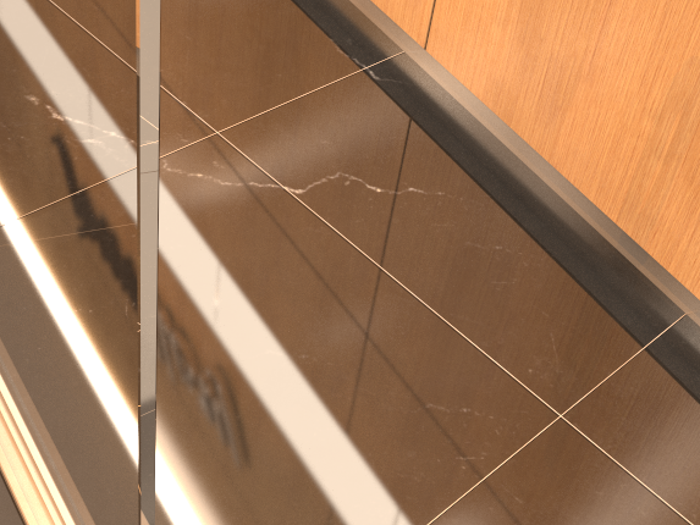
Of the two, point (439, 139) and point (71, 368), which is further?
point (439, 139)

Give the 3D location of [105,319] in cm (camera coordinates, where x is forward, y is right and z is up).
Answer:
(110, -25, -6)

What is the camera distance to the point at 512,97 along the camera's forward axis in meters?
2.37

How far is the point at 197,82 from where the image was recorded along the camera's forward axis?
2.56 metres

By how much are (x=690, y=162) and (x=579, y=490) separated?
63cm

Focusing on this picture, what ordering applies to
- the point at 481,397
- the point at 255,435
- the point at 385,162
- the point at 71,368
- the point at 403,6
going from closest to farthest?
the point at 71,368 → the point at 255,435 → the point at 481,397 → the point at 385,162 → the point at 403,6

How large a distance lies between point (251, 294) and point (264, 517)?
0.49 m

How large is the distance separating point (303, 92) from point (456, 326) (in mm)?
788

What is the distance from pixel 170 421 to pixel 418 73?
122 centimetres

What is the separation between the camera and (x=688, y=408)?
2.02 meters

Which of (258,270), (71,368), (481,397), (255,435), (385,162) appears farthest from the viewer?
(385,162)

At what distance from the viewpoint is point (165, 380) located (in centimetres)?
192

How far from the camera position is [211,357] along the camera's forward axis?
1.97 m

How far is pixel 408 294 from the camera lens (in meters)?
2.14

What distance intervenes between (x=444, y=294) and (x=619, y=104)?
1.67 ft

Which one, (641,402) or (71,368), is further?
(641,402)

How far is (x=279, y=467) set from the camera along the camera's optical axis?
1819 millimetres

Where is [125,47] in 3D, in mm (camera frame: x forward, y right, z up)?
(819, -171, 164)

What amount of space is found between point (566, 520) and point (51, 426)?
850 millimetres

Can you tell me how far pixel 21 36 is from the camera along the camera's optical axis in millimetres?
1058

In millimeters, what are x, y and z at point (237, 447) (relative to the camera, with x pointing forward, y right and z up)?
(1838, -188, -309)

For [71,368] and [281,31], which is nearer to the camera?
[71,368]

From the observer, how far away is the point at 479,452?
189cm
